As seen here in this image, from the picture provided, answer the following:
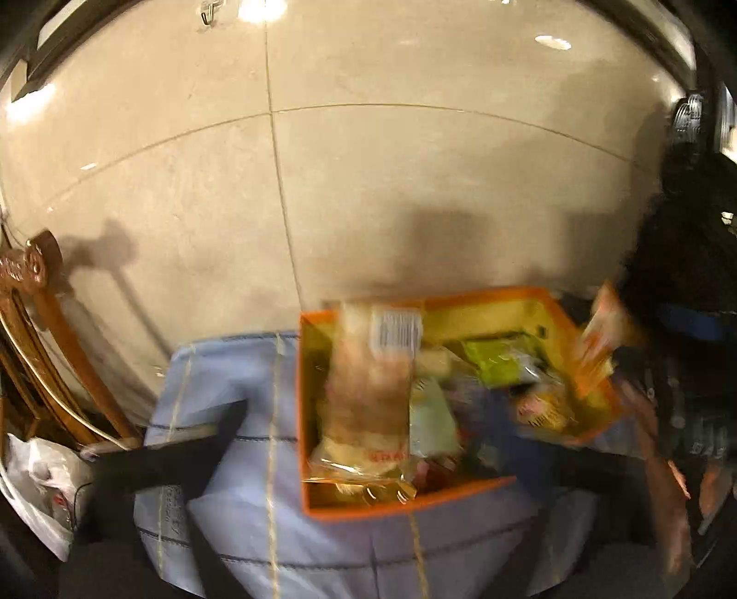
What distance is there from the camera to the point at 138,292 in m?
0.345

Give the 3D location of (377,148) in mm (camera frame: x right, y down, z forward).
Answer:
(13, -163, 267)

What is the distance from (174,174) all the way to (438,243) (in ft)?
1.100

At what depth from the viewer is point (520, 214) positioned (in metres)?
0.327

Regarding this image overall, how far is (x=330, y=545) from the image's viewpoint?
0.641 feet

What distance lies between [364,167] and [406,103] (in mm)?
85

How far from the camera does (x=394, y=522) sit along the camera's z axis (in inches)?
8.36

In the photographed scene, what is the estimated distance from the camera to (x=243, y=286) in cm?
35.7

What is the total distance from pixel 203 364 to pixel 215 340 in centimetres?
4.3

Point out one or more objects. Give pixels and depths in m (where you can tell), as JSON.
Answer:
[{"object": "beige tiled wall", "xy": [369, 184], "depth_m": 0.292}, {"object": "white plastic bag", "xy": [41, 488]}, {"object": "carved wooden chair", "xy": [41, 313]}, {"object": "light blue cloth", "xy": [239, 378], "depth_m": 0.336}, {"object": "orange box", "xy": [405, 500]}]

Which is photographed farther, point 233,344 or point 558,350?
point 233,344

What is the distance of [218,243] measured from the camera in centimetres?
31.2

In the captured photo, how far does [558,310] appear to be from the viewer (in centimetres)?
30.1

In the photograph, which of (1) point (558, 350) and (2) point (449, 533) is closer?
(2) point (449, 533)

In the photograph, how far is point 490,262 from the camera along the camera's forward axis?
371 mm

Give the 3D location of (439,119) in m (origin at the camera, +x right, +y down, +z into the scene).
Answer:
(0.080, -0.197, 0.250)

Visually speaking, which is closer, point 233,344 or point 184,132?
point 184,132

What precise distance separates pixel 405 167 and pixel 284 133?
0.134 metres
